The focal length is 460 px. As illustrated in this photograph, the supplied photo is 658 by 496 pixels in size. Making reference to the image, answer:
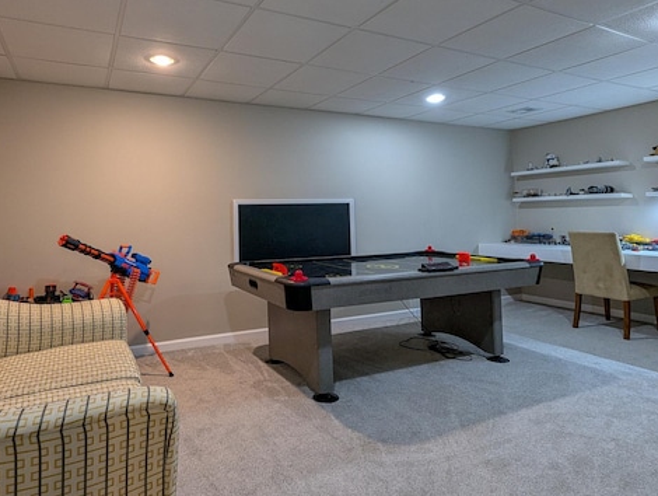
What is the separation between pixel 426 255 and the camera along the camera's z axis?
15.5 ft

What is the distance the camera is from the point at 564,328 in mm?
4477

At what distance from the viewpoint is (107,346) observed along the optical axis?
2.58 metres

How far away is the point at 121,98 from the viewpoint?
4.10 metres

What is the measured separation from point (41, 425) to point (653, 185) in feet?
17.7

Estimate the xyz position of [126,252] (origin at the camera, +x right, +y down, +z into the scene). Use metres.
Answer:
(-1.58, 0.04, 3.78)

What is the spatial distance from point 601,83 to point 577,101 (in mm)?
679

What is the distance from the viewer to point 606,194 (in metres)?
4.91

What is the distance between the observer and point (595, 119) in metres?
5.15

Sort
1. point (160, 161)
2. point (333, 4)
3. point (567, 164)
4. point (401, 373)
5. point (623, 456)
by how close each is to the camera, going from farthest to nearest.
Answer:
point (567, 164) > point (160, 161) > point (401, 373) > point (333, 4) > point (623, 456)

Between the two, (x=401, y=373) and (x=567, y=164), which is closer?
(x=401, y=373)

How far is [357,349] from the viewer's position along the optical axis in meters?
4.04

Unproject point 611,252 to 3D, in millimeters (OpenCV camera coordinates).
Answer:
(2576, 47, 4047)

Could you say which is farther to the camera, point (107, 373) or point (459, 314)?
point (459, 314)

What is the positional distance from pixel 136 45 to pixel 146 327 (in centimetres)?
210

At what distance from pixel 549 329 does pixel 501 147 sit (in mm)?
2742

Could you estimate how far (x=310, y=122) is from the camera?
15.9 feet

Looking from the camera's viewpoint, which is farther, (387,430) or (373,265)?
(373,265)

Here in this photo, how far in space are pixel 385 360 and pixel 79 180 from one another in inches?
114

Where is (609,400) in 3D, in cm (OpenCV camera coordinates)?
(172, 93, 269)

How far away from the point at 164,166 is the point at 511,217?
174 inches

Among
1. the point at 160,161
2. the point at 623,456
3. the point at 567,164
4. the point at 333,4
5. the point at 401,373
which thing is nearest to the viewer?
the point at 623,456

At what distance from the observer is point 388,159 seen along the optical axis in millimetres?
5262
